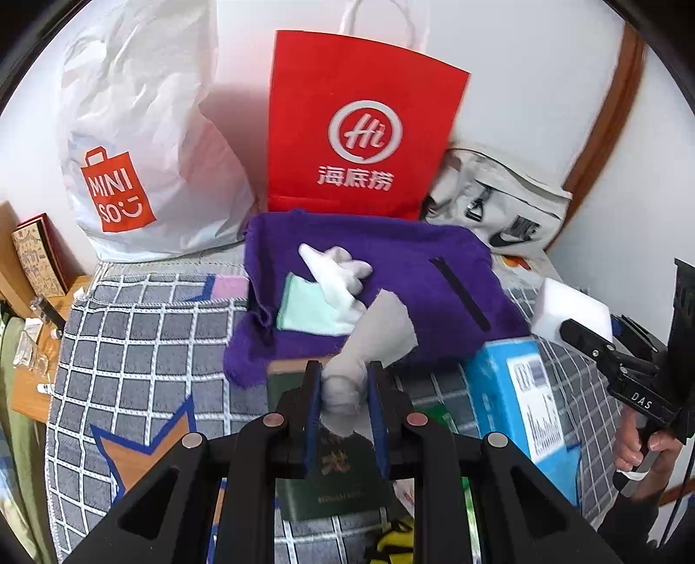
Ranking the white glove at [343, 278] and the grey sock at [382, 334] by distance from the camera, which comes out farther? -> the white glove
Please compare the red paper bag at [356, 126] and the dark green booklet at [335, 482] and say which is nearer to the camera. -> the dark green booklet
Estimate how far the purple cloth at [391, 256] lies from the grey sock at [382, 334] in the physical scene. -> about 25.3 centimeters
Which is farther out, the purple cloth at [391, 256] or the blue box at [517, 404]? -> the purple cloth
